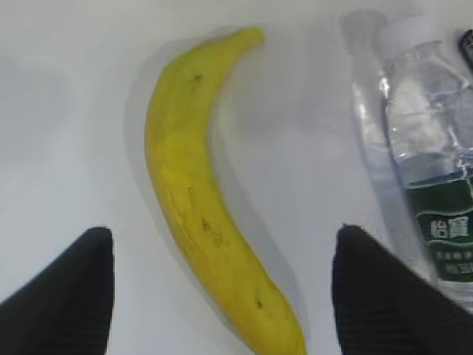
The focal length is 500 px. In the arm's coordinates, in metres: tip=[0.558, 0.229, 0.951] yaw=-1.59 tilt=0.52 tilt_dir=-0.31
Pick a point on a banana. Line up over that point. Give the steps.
Banana: pixel (205, 210)
Spot straight below the gripper: (175, 225)
Offset right in the picture ≈ 0.015 m
Offset up in the picture ≈ 0.008 m
Picture right, in the arm's axes = (cos(yaw), sin(yaw)) = (cos(-1.59), sin(-1.59)) = (-0.019, -1.000)
Picture up, in the arm's axes = (-sin(yaw), cos(yaw)) = (1.000, -0.019)
Move = offset right × picture right + offset up × picture up = 0.015 × (-0.019, -1.000) + 0.008 × (1.000, -0.019) = (0.008, -0.015) m
Target = tip + move = (0.558, 0.229) + (0.008, -0.015) = (0.566, 0.214) m
Length of the move = √(0.008² + (-0.015)²) = 0.017 m
Lined up before the move (within 0.02 m)? 0.017 < 0.02, so yes
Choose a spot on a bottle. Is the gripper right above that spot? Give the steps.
Bottle: pixel (459, 198)
Spot straight below the gripper: (175, 225)
Offset right in the picture ≈ 0.148 m
Offset up in the picture ≈ 0.016 m
Picture right, in the arm's axes = (cos(yaw), sin(yaw)) = (cos(-1.59), sin(-1.59)) = (-0.019, -1.000)
Picture up, in the arm's axes = (-sin(yaw), cos(yaw)) = (1.000, -0.019)
Move = offset right × picture right + offset up × picture up = 0.148 × (-0.019, -1.000) + 0.016 × (1.000, -0.019) = (0.013, -0.148) m
Target = tip + move = (0.558, 0.229) + (0.013, -0.148) = (0.571, 0.081) m
Length of the move = √(0.013² + (-0.148)²) = 0.149 m
Lined up (within 0.02 m)? 0.149 ≥ 0.02, so no
